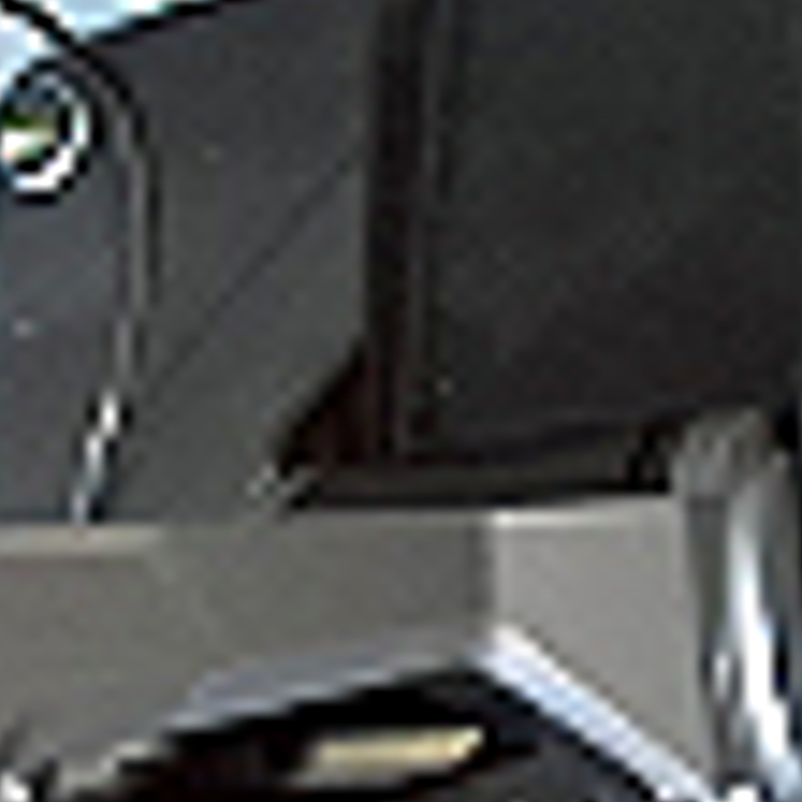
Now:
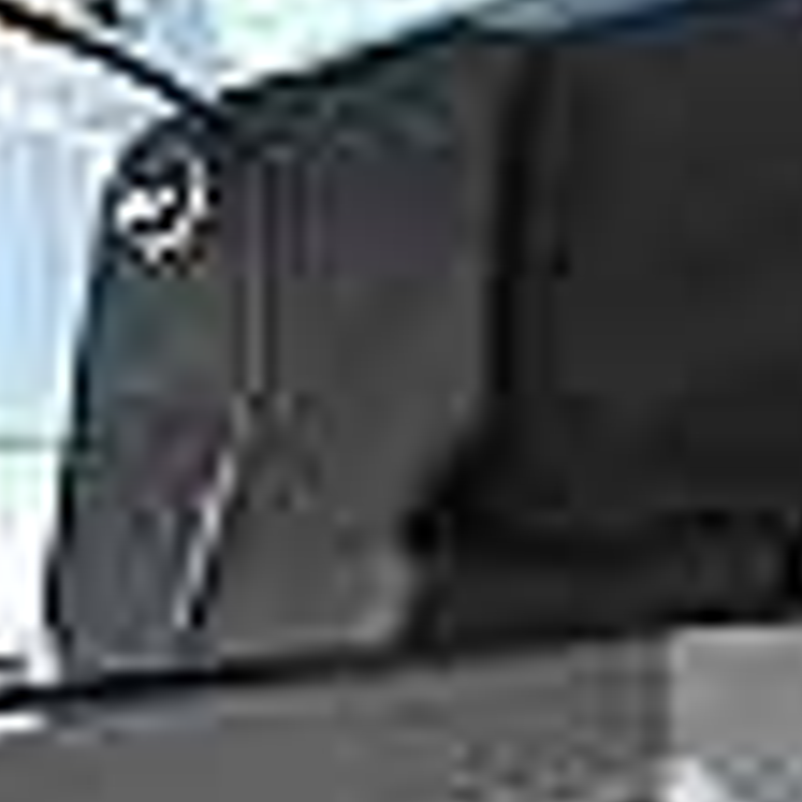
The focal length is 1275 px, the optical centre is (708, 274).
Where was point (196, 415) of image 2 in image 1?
[80, 347]
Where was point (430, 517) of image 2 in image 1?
[309, 430]
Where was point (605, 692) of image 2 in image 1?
[410, 554]
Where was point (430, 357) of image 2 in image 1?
[310, 282]
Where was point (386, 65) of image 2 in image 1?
out of view
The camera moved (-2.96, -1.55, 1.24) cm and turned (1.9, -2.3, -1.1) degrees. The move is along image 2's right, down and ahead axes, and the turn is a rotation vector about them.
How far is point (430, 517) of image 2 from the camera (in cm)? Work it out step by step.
Same point in image 1: (309, 430)
Lens distortion: small
Without the rotation = (309, 430) rotated by (-1.9, 2.3, 1.1) degrees = (360, 464)
Shift in x = 360 - 430 = -70 px
Pixels from centre = 360 - 708 = -348 px
Depth = (focal length * move right - pixels from centre * move ahead) / shift = (1275 * (-2.96) - (-348) * 1.24) / (-70) = (-3774 - (-431.52)) / (-70) = -3342.48 / (-70) = 47.7 cm
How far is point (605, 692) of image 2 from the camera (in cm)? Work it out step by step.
Same point in image 1: (410, 554)
Lens distortion: small
Without the rotation = (410, 554) rotated by (-1.9, 2.3, 1.1) degrees = (456, 591)
Shift in x = 456 - 605 = -149 px
Pixels from centre = 456 - 708 = -252 px
Depth = (focal length * move right - pixels from centre * move ahead) / shift = (1275 * (-2.96) - (-252) * 1.24) / (-149) = (-3774 - (-312.48)) / (-149) = -3461.52 / (-149) = 23.2 cm
